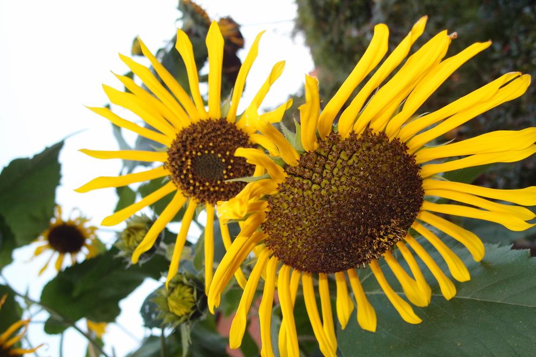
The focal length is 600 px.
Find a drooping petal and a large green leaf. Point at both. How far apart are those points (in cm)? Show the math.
Drooping petal: pixel (379, 77), depth ≈ 24.7 cm
Large green leaf: pixel (95, 288), depth ≈ 43.4 cm
Difference in the image plane ≈ 21.0 cm
Depth difference = 43.4 - 24.7 = 18.7 cm
Distance = √(difference in the image plane² + depth difference²) = √(21.0² + 18.7²) = 28.1 cm
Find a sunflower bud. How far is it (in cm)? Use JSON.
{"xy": [181, 300], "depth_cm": 34.1}
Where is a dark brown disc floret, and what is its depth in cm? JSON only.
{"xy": [344, 203], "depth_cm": 25.8}
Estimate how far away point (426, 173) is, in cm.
27.8
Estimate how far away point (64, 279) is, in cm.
43.4
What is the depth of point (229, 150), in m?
0.33
